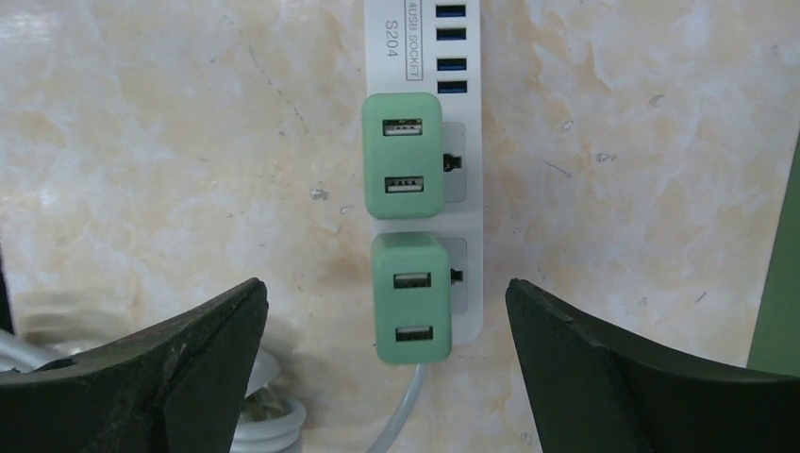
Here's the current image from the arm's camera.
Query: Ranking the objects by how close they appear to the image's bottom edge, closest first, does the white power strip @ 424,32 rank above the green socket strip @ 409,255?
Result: no
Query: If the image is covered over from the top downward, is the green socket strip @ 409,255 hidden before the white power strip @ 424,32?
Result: no
